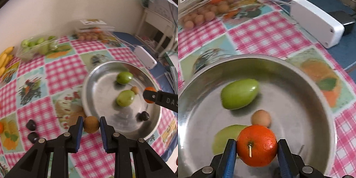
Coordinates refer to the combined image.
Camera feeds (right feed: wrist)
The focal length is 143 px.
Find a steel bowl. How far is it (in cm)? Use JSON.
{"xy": [314, 95], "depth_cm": 16.2}
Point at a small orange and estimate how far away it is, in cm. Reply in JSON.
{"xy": [256, 149], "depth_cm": 10.5}
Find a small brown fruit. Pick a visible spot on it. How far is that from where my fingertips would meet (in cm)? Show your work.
Where the fingertips would meet: at (256, 145), depth ≈ 12.9 cm
Small brown fruit: at (261, 118), depth ≈ 17.1 cm
Ahead = object depth - fingertip depth = 17.1 - 12.9 = 4.2 cm
Right of the fingertips ≈ 0.6 cm
Down from the fingertips ≈ -2.2 cm
Total distance = √(ahead² + right² + down²) = √(4.2² + 0.6² + (-2.2)²) = 4.8 cm
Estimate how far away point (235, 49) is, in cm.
24.1
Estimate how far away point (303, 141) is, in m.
0.171
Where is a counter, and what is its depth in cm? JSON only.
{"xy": [256, 28], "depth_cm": 25.1}
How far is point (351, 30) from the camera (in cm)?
22.1
